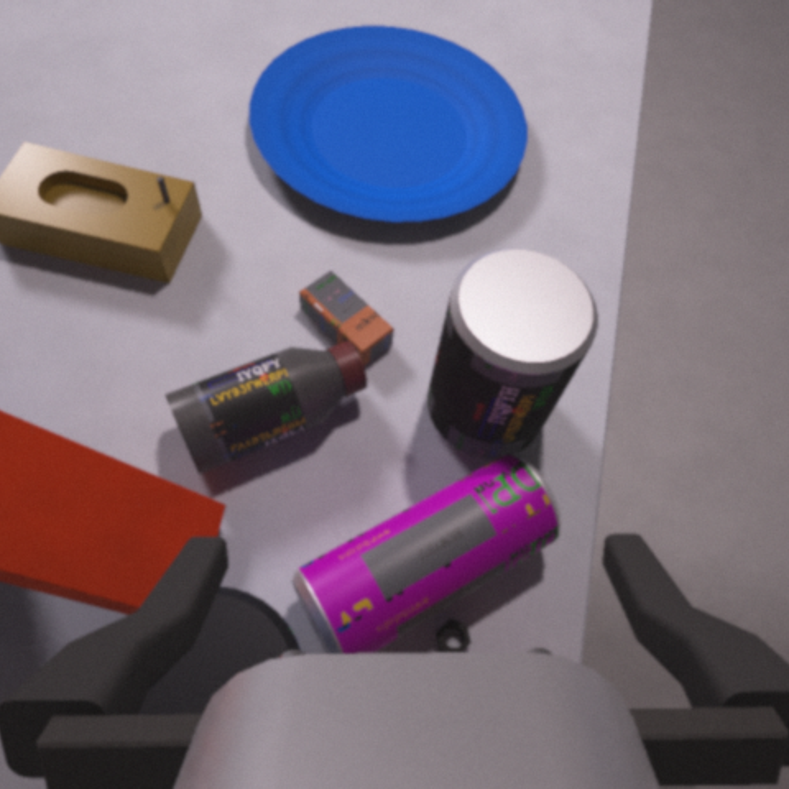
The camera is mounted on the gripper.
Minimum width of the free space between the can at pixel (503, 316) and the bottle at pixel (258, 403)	3.7 cm
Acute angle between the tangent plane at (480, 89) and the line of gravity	72 deg
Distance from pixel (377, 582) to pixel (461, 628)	6.5 cm
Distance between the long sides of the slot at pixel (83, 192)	3.0 cm
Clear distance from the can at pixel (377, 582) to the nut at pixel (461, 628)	0.9 cm
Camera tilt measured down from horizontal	62 deg
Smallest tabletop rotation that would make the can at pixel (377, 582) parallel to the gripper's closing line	31 deg
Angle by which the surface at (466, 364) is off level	90 deg
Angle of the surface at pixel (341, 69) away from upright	69 deg
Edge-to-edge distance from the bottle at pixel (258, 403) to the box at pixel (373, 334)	0.6 cm
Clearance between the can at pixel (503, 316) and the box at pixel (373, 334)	3.5 cm
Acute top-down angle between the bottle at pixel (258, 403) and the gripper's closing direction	28 deg
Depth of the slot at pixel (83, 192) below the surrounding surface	1.0 cm
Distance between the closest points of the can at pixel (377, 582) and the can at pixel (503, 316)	0.9 cm
